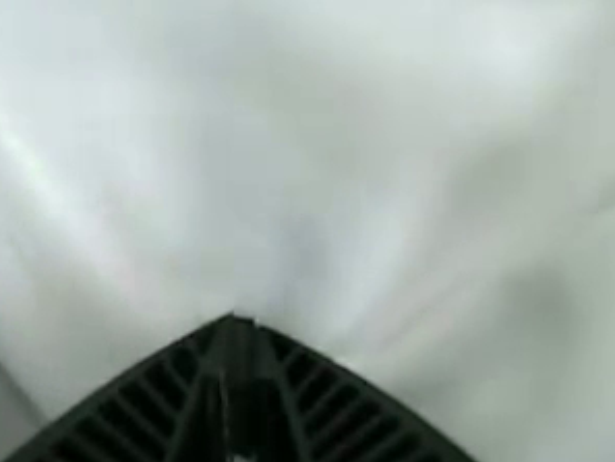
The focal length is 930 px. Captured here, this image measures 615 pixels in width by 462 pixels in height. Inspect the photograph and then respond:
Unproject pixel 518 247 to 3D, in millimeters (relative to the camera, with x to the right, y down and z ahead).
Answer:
(33, 3, 147)

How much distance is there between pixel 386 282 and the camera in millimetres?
149

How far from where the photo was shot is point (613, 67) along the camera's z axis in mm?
138

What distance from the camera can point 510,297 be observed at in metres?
0.15

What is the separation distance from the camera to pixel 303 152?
5.69 inches

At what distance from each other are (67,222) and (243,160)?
0.097 ft

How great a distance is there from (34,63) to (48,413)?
2.14 inches

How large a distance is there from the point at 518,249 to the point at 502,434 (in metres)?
0.03

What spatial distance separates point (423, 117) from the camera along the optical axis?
14.1 cm

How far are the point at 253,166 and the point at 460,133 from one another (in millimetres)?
32

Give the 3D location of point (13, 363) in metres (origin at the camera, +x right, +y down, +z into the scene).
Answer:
(-0.046, 0.021, 0.147)

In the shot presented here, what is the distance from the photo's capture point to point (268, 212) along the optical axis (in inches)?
5.83

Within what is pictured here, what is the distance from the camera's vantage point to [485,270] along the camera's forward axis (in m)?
0.15

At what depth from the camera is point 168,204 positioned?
0.487 ft

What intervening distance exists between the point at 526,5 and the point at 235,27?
0.04 meters

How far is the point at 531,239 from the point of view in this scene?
146mm

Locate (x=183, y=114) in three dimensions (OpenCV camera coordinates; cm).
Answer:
(-1.9, -1.8, 14.5)
